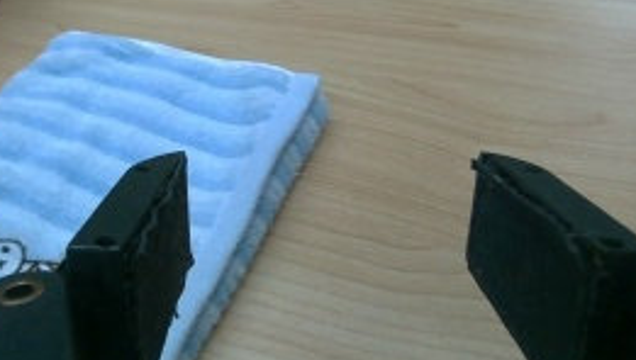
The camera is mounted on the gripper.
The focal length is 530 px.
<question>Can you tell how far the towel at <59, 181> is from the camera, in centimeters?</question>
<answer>20.7 centimeters</answer>
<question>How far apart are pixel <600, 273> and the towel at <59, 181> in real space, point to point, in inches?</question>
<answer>7.7 inches</answer>
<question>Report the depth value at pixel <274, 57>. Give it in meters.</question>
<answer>0.283 meters</answer>
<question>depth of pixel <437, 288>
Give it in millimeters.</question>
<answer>193 millimeters</answer>
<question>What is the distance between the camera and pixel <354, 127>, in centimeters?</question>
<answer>24.7 centimeters</answer>
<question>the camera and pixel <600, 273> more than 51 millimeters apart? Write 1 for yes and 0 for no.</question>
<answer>1</answer>
